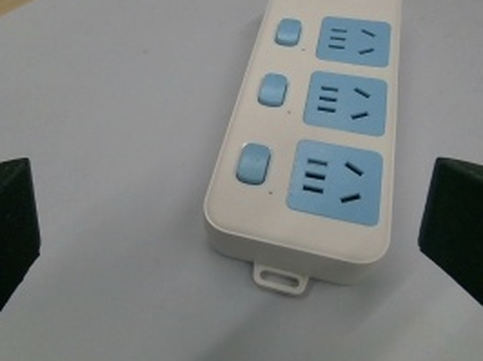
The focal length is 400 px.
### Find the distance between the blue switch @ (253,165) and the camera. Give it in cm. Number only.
16.3

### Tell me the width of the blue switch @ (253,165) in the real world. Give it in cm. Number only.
1.3

